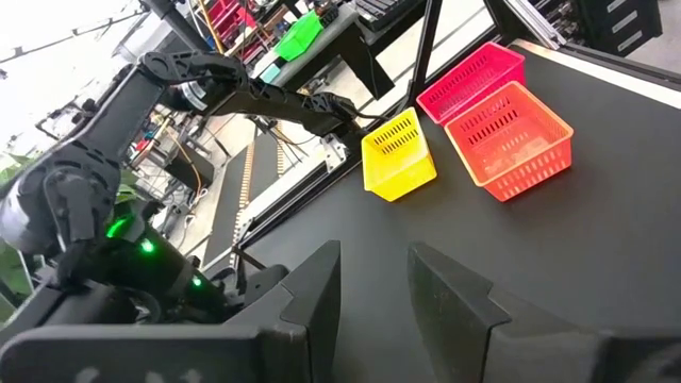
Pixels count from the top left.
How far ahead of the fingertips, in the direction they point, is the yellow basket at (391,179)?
0.416 m.
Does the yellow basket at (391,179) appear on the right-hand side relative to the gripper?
Yes
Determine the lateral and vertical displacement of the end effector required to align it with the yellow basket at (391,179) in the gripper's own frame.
Right 0.062 m, then down 0.105 m.
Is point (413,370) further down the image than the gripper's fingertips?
Yes.
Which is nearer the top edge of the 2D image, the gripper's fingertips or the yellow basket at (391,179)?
The yellow basket at (391,179).
